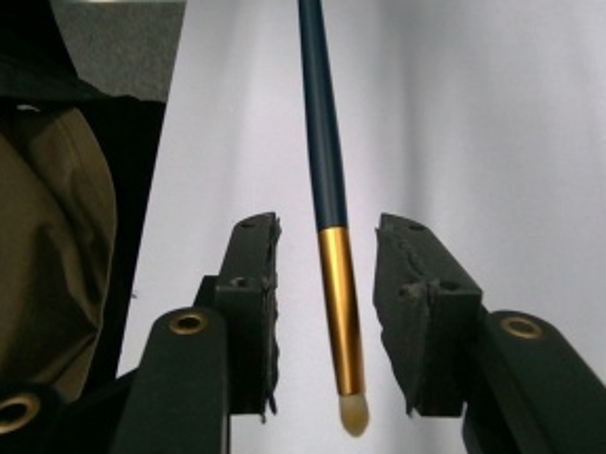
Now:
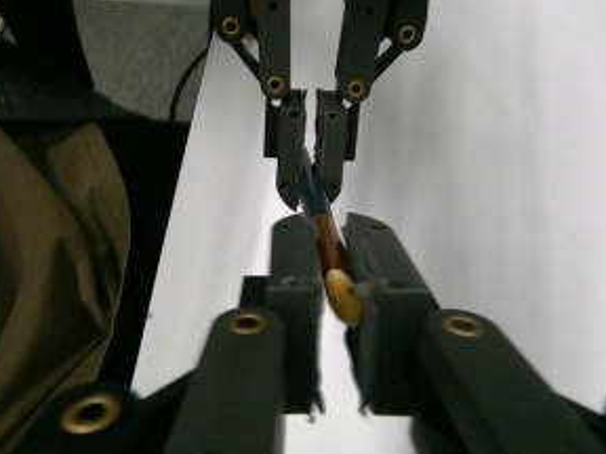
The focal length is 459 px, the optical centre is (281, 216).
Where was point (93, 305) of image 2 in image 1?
[82, 299]
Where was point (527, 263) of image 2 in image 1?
[567, 215]
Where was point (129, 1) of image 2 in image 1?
[116, 3]
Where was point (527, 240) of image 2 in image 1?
[564, 190]
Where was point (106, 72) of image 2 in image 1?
[97, 76]
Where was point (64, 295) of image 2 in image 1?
[48, 286]
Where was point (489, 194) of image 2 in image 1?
[517, 142]
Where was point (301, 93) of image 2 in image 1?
moved
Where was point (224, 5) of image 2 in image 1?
moved
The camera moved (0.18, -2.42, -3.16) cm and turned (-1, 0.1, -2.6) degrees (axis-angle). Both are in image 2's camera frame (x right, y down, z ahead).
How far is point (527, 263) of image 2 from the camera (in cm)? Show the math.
Same point in image 1: (567, 215)
Lens distortion: small
Without the rotation = (567, 215) rotated by (1, -0.1, 2.6) degrees = (566, 220)
Disparity in y = 220 - 263 = -43 px
Pixels from centre = 220 - 216 = 4 px
Depth = (focal length · move down - pixels from centre · move ahead) / disparity = (459 · (-2.42) - 4 · (-3.16)) / (-43) = (-1110.78 - (-12.64)) / (-43) = -1098.14 / (-43) = 25.5 cm
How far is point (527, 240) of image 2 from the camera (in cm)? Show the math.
Same point in image 1: (564, 190)
Lens distortion: small
Without the rotation = (564, 190) rotated by (1, -0.1, 2.6) degrees = (564, 195)
Disparity in y = 195 - 240 = -45 px
Pixels from centre = 195 - 216 = -21 px
Depth = (focal length · move down - pixels from centre · move ahead) / disparity = (459 · (-2.42) - (-21) · (-3.16)) / (-45) = (-1110.78 - 66.36) / (-45) = -1177.14 / (-45) = 26.2 cm
